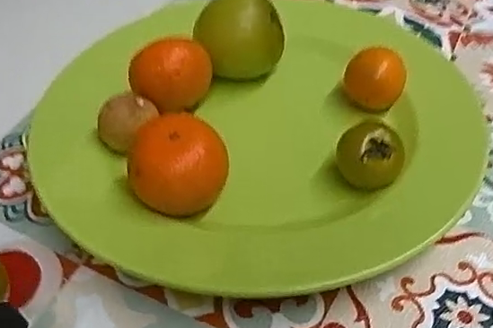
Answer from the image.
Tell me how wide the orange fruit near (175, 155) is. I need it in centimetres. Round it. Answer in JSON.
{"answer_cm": 4}
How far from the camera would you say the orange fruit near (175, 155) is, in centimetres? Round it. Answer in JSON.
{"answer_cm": 21}
